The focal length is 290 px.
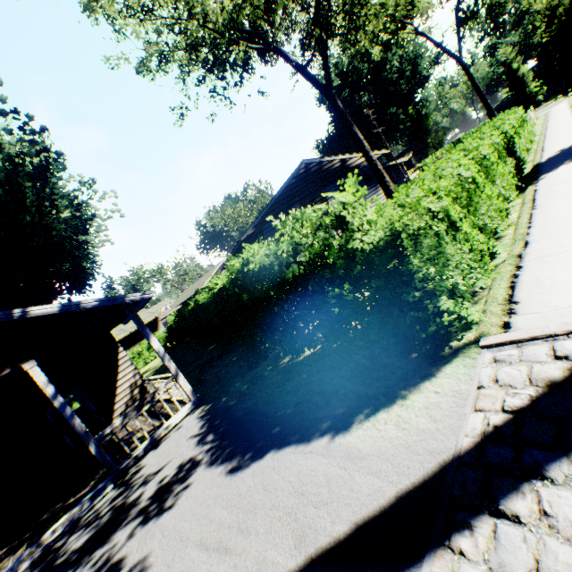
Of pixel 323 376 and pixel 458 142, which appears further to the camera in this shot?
pixel 458 142

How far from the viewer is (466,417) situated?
307cm

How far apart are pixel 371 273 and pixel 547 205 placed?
5862 mm

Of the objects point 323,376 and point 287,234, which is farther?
point 323,376

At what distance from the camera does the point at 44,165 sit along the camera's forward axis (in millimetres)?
13328

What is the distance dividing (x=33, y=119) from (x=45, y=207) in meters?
4.14

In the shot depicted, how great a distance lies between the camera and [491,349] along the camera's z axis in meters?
3.79

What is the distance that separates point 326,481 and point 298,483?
44 centimetres

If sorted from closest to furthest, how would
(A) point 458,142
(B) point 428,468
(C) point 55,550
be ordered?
(B) point 428,468 → (C) point 55,550 → (A) point 458,142

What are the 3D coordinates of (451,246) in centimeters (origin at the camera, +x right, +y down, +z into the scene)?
(267, -64, 461)

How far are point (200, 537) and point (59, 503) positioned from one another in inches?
269

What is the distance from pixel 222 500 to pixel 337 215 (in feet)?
15.3

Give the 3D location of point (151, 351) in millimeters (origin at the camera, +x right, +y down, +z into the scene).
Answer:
(-15079, 7364, 32062)

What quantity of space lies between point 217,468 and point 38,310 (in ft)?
18.3

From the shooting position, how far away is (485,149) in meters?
8.36

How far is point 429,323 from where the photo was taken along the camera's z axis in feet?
13.7

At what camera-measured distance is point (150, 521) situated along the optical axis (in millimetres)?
4750

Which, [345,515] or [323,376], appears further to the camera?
[323,376]

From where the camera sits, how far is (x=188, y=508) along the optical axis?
177 inches

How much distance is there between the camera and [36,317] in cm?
707

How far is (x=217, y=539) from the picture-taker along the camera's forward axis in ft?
11.7

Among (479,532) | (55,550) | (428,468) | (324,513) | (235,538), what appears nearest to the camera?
(479,532)

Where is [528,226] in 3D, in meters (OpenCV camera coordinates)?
(5.36, -1.31, 6.32)
